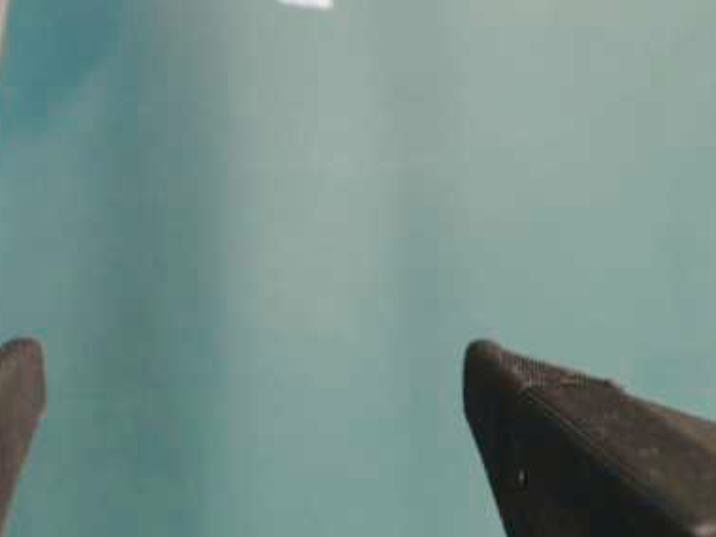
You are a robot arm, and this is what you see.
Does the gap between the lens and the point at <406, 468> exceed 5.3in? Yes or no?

Yes.

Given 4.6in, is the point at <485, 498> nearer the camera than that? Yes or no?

No.

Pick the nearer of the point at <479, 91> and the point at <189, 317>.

The point at <189, 317>.

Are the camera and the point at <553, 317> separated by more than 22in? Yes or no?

No.

